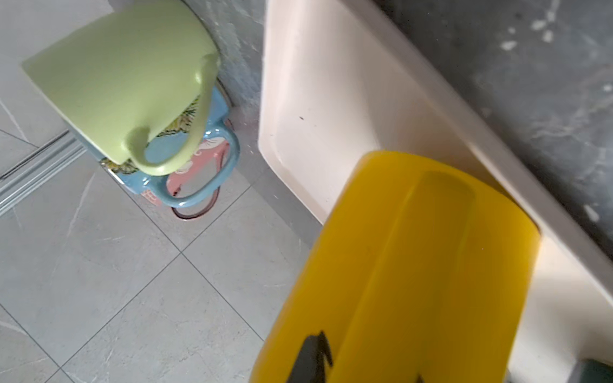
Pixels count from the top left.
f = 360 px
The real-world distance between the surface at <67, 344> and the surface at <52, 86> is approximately 651 mm.
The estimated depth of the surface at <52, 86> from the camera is 236 mm.
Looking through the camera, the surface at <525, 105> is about 97 mm away.
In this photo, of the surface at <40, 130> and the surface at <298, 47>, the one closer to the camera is the surface at <298, 47>.
